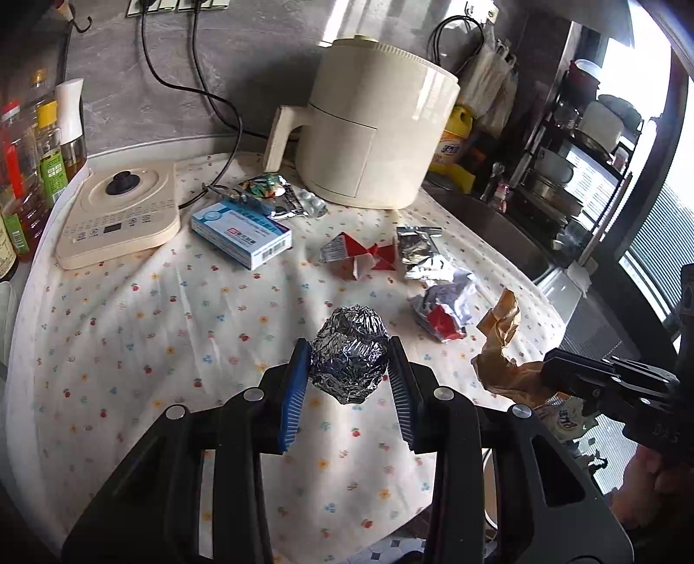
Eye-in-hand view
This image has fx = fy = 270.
When a scanner sweeps this picture from top to bottom, does it reach the silver wrapper at (350,347) later than the cream air fryer at (372,122)? Format: JSON
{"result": "yes"}
If you slide a card upward over the picture from the bottom, which of the silver wrapper at (350,347) or the cream air fryer at (372,122) disappears later? Format: JSON
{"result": "the cream air fryer"}
If depth keying removed only the more distant of the cream air fryer at (372,122) and the silver wrapper at (350,347), would the silver wrapper at (350,347) stay in the picture? Format: JSON
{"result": "yes"}
